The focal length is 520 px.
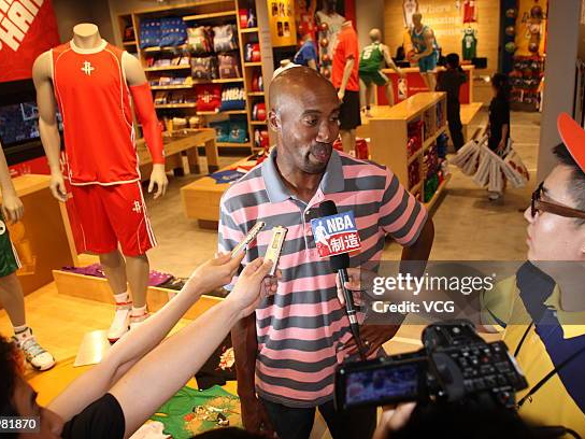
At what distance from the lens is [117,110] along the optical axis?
111 inches

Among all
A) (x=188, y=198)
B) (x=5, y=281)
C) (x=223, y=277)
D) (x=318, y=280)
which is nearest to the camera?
(x=223, y=277)

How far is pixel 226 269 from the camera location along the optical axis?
1261 millimetres

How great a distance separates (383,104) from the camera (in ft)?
33.5

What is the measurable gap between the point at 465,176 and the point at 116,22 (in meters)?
6.24

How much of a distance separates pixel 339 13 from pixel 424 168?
6293 mm

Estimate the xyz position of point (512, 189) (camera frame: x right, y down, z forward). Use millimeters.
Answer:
(2580, -347, 6099)

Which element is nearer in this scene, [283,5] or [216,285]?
[216,285]

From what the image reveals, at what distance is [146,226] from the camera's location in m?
2.96

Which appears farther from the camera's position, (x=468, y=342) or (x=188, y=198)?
(x=188, y=198)

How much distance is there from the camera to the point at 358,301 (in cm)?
147

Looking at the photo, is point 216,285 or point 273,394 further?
point 273,394

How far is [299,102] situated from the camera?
1.58 metres

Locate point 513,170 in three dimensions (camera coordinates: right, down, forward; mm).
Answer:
(2311, -512, 5435)

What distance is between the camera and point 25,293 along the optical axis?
3.88 meters

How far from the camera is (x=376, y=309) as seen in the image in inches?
61.7

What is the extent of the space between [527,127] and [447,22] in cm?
390

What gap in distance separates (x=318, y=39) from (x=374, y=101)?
185 cm

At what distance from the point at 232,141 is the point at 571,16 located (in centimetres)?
605

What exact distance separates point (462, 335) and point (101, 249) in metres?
2.56

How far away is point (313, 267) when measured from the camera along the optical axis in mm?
1511

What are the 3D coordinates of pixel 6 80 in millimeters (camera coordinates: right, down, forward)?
(-2741, -1338, 5073)

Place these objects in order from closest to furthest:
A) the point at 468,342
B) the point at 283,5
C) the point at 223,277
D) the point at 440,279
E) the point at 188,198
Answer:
the point at 468,342, the point at 223,277, the point at 440,279, the point at 188,198, the point at 283,5
